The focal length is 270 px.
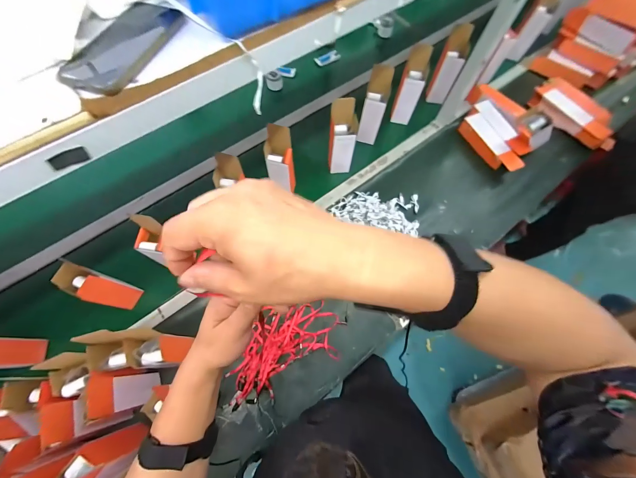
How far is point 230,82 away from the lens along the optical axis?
372mm

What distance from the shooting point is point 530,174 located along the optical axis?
89.4 cm

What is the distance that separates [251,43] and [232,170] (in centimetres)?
36.2

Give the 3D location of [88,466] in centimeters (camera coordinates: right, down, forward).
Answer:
(-39.9, 39.4, 47.7)

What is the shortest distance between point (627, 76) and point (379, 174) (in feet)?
3.79

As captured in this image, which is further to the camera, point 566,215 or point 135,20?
point 566,215

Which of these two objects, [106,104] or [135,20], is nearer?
[106,104]

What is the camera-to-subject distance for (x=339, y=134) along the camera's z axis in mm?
770

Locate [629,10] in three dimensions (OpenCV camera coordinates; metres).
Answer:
(1.066, -0.780, 0.940)

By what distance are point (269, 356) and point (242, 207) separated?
0.62 metres

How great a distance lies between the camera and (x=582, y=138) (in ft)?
3.10

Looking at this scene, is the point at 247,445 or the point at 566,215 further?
the point at 566,215

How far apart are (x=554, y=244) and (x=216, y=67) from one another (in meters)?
1.67

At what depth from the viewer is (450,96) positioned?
917 millimetres

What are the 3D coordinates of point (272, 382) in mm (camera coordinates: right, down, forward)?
(-114, 354, 682)

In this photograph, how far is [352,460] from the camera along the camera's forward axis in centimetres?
30.2

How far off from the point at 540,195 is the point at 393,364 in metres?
0.95

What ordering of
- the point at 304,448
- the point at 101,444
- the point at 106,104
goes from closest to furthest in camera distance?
the point at 106,104 → the point at 304,448 → the point at 101,444

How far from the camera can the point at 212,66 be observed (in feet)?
1.13

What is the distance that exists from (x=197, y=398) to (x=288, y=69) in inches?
43.30

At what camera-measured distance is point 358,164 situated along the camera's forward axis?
1.04m

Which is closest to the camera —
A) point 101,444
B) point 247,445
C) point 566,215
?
point 101,444

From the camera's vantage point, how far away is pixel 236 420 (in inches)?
25.50
